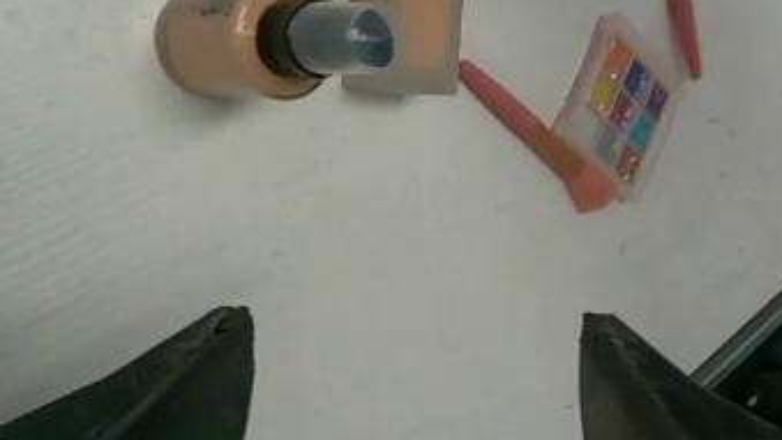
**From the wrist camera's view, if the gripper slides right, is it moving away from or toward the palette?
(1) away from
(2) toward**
2

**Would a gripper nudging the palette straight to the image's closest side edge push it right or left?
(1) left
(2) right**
2

